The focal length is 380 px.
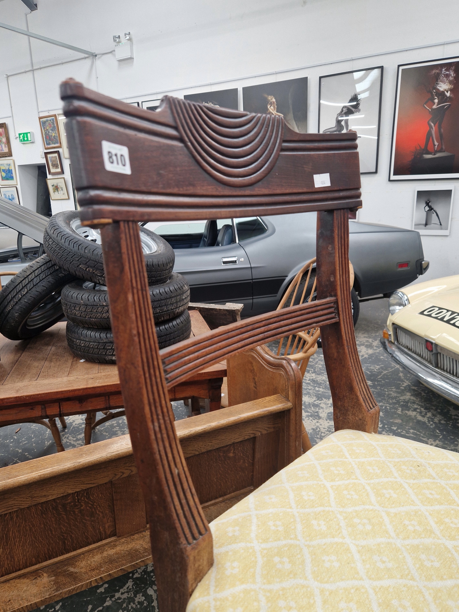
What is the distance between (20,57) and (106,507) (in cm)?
815

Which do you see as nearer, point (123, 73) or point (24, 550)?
point (24, 550)

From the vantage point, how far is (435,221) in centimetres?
433

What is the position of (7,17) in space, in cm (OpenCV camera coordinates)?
(-385, -499, 650)

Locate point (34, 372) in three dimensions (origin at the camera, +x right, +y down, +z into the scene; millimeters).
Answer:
(-733, 249, 1421)

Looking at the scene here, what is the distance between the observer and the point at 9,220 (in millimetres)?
2075

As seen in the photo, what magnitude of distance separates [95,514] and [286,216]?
2664 mm

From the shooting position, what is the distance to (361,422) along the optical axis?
79cm

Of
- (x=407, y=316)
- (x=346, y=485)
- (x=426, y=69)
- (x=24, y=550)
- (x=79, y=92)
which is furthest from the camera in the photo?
(x=426, y=69)

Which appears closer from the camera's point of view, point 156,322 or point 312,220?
point 156,322

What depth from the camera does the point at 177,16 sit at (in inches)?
200

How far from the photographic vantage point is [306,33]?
444cm

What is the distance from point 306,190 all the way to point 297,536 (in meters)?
0.54

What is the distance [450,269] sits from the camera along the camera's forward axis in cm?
441

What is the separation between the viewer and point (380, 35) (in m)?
4.10

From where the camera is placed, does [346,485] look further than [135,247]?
Yes

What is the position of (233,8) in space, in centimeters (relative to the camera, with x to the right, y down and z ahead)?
(5, -373, 473)

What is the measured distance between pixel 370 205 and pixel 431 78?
1384 millimetres

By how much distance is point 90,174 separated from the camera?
1.33ft

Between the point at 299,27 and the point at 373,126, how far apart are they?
4.87 ft

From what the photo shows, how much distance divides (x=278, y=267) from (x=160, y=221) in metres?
2.58

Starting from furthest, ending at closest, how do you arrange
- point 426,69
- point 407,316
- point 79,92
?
1. point 426,69
2. point 407,316
3. point 79,92

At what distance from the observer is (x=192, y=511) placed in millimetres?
500
